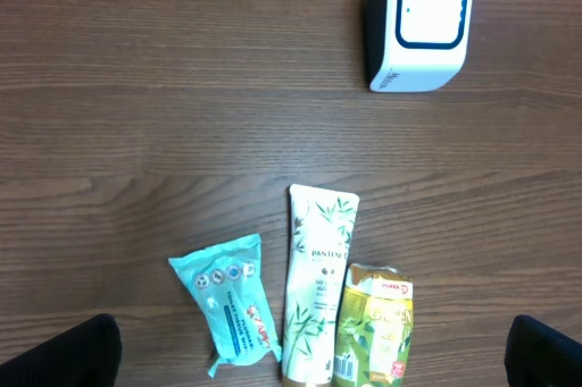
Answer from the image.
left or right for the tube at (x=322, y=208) It's right for the tube at (x=322, y=208).
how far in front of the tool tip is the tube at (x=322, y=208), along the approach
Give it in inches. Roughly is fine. 10 inches forward.
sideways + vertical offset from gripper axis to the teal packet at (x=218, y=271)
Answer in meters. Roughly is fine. In gripper coordinates, pointing the fingers straight at the teal packet at (x=218, y=271) calls for a shift of 0.08 meters left and 0.13 meters down.
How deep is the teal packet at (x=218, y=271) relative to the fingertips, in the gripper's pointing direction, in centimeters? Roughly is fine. 21 centimeters along the approach axis.
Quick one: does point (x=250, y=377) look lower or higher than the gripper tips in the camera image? In the camera image, point (x=250, y=377) appears lower than the gripper tips.
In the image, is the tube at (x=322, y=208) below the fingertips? No.
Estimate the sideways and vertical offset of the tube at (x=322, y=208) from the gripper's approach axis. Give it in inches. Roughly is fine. In the gripper's own frame, pointing the fingers straight at the tube at (x=322, y=208) calls for a shift of 1 inch right and 4 inches down.
